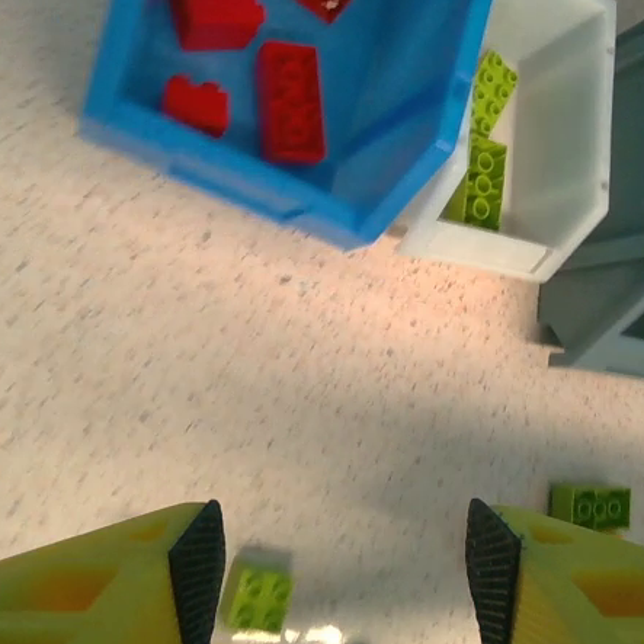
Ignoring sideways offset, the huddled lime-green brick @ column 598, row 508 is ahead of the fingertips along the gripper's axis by 25 cm.
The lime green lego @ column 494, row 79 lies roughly 38 cm from the fingertips.
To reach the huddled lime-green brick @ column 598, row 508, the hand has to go right.
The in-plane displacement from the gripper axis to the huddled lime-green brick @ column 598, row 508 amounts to 19 cm right and 24 cm down.
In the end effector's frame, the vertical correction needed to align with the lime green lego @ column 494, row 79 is 5 cm up.
